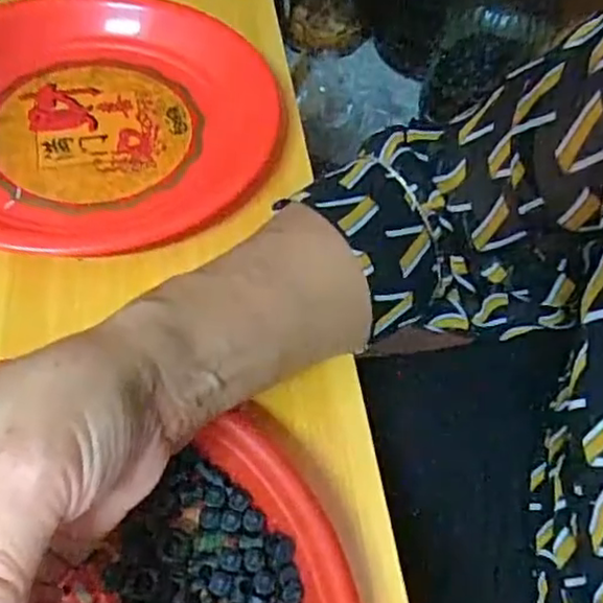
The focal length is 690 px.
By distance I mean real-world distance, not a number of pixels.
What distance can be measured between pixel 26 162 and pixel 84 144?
0.035m

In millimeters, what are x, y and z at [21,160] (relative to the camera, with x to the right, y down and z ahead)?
(-164, -83, 392)

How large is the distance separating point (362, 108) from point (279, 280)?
2.565 ft

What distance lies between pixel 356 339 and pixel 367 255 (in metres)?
0.041

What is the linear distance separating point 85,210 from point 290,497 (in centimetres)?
20.0

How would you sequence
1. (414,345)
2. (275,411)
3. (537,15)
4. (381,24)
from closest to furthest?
(275,411) < (414,345) < (537,15) < (381,24)

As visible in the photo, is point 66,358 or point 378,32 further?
point 378,32

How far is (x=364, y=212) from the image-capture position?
1.028 ft

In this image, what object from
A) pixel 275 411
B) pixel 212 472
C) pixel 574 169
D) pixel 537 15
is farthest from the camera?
pixel 537 15

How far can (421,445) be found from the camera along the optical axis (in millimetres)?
408

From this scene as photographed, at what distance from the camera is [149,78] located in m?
0.452

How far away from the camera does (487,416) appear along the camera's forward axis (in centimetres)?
40.0

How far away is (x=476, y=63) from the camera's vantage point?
42.61 inches

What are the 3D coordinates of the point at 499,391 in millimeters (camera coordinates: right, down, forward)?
(110, 50, 396)

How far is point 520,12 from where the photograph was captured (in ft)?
3.180

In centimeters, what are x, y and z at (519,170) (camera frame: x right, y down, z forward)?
(8.7, -5.2, 28.1)

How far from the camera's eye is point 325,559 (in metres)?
0.267

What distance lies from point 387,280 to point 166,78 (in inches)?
9.40

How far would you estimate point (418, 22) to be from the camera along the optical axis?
110.6 cm

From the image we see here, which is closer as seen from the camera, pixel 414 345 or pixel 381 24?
pixel 414 345

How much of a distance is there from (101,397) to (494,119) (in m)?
0.204

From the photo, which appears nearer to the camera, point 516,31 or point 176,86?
point 176,86

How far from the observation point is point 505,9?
971mm
